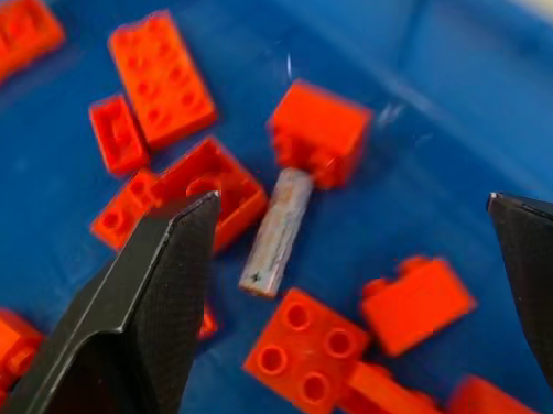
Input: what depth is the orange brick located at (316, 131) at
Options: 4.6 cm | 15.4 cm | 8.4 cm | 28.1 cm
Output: 15.4 cm
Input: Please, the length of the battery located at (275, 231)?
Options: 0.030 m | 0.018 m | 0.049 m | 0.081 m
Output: 0.049 m
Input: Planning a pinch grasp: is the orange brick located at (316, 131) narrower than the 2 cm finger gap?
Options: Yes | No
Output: No
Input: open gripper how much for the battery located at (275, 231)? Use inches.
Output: 0.5 in
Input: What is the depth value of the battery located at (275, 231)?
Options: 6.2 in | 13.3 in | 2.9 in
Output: 6.2 in
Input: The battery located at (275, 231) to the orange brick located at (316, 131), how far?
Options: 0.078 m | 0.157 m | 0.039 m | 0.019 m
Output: 0.039 m
